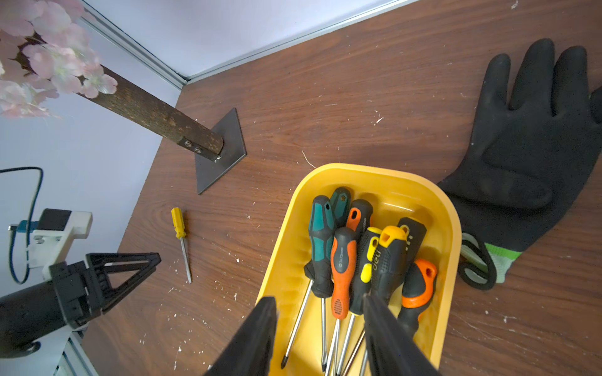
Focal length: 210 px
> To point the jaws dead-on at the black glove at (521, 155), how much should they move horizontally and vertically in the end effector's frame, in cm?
right by 19.1cm and up by 2.6cm
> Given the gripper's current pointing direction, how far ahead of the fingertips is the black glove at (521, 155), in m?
~0.128m
